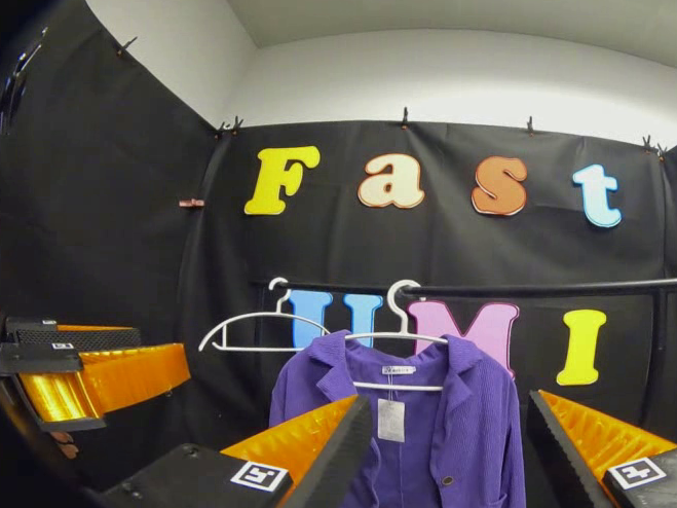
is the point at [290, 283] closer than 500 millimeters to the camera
no
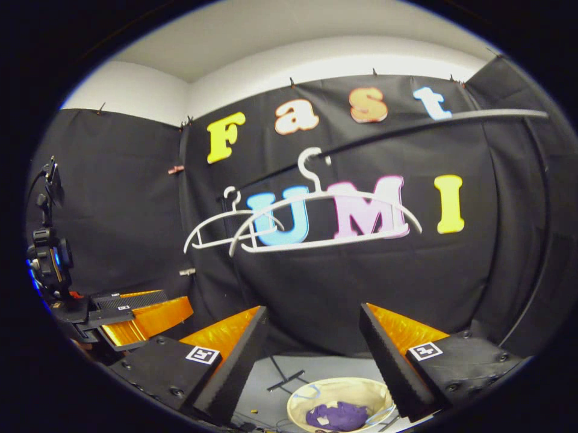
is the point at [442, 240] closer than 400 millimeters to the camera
no
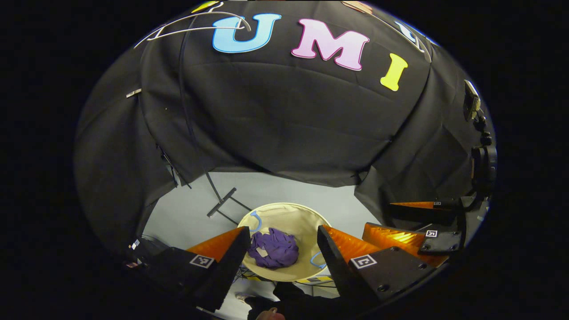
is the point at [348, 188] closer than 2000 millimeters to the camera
yes
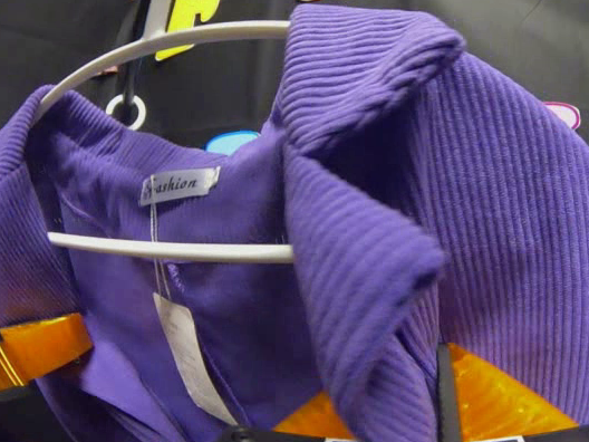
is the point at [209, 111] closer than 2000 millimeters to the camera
yes
